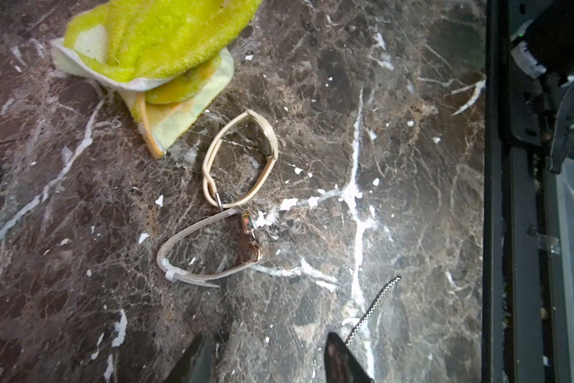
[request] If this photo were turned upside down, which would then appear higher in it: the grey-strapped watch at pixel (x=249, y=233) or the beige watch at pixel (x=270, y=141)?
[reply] The grey-strapped watch
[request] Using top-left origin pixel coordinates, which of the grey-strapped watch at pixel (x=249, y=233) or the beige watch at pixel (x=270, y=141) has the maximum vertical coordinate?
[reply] The grey-strapped watch
